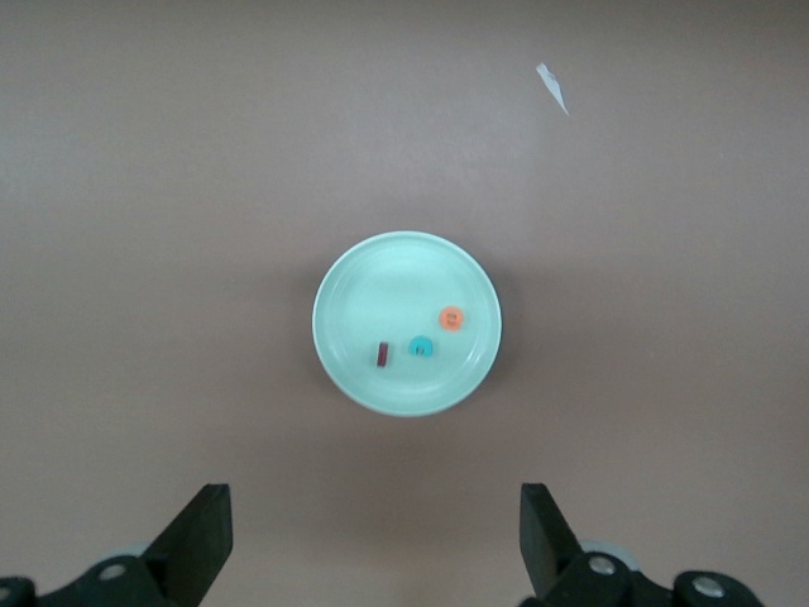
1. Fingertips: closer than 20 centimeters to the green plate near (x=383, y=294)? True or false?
false
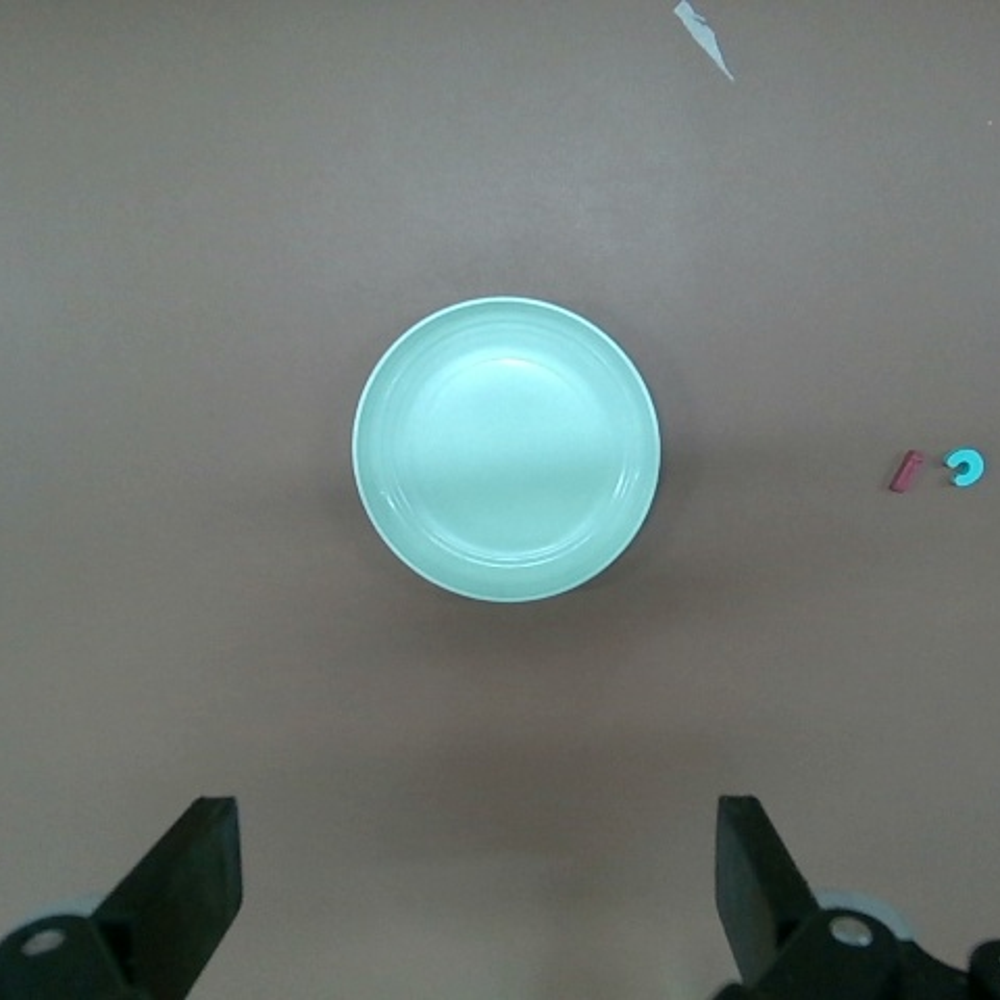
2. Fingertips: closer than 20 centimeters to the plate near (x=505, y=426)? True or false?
false
